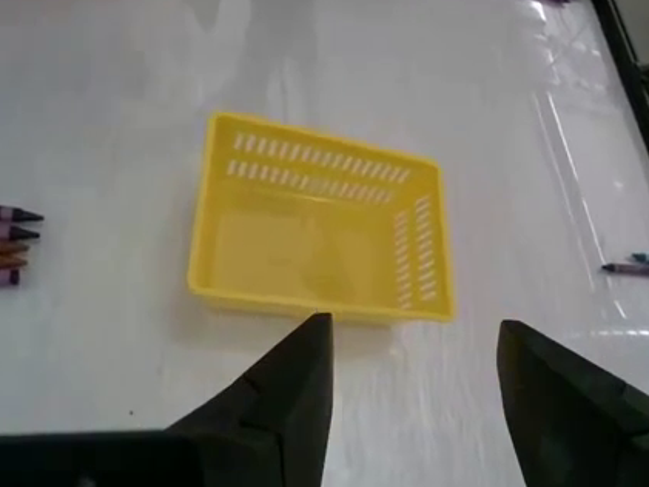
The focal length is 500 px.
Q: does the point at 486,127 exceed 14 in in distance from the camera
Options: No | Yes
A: Yes
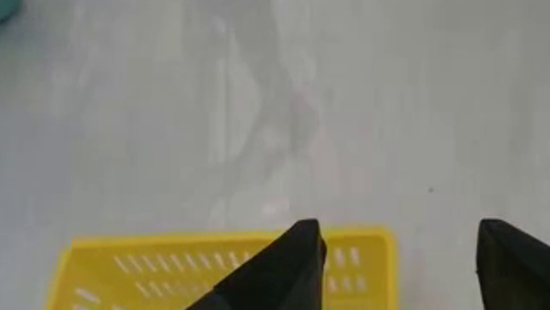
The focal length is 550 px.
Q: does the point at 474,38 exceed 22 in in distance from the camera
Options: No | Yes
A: No
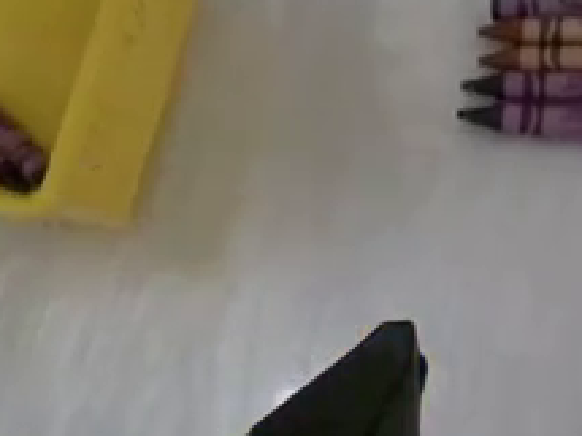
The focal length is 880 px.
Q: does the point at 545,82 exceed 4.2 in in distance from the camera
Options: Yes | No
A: Yes
